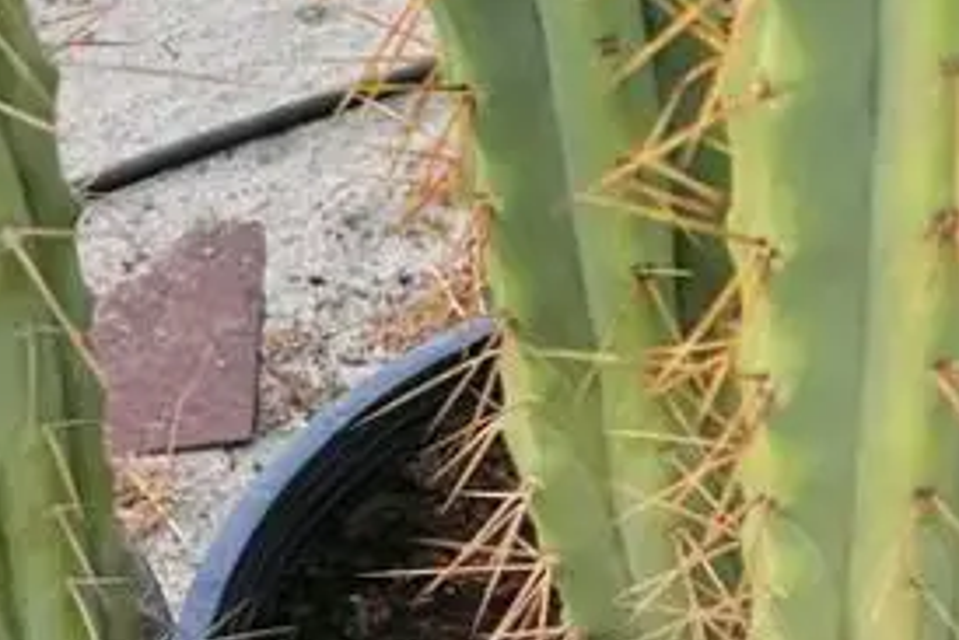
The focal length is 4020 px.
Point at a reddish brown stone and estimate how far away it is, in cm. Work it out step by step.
Position in the image: (187, 344)
Endpoints: (148, 452), (225, 222)
Apparent size = √((225 - 148)² + (452 - 222)²) = 243 px
Real size ≈ 9.4 cm
Depth = focal length · real size / apparent size = 4020 · 9.4 / 243 = 155.5 cm
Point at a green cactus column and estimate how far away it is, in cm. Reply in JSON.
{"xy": [911, 36], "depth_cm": 86.0}
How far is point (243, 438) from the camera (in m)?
1.516
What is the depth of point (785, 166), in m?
0.876
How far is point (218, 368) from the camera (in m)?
1.540
